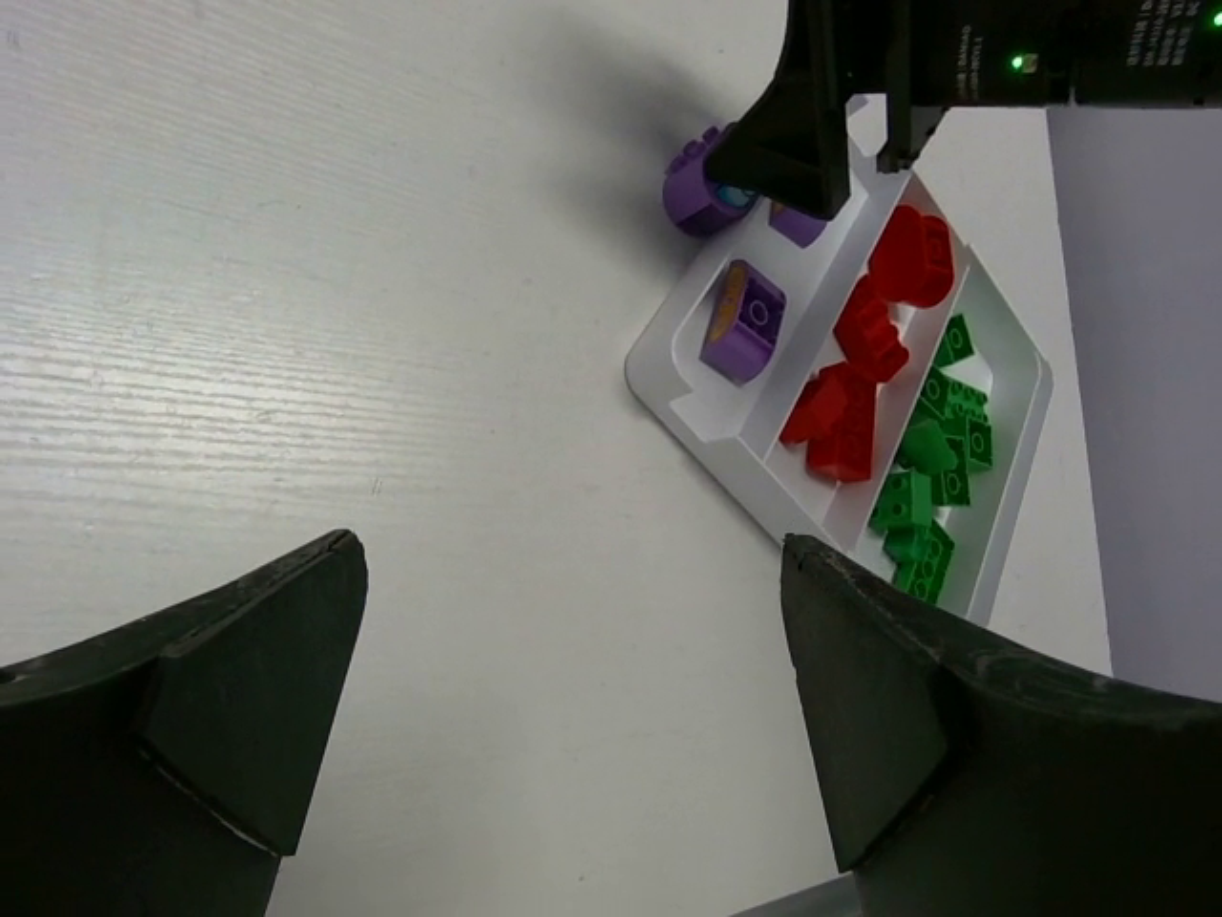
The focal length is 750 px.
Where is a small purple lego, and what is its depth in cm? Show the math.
Location: (745, 329)
Opposite edges: (728, 377), (762, 276)
Size in pixels = sqrt((762 - 728)^2 + (377 - 276)^2) = 107 px
Real size ≈ 5.8 cm
Depth = focal length * real size / size in pixels = 750 * 5.8 / 107 = 40.7 cm
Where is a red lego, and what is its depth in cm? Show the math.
Location: (867, 335)
Opposite edges: (850, 298), (890, 379)
Size in pixels = sqrt((890 - 850)^2 + (379 - 298)^2) = 90 px
Real size ≈ 5.6 cm
Depth = focal length * real size / size in pixels = 750 * 5.6 / 90 = 46.7 cm
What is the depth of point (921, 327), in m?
0.51
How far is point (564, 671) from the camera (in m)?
0.33
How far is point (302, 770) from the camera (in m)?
0.12
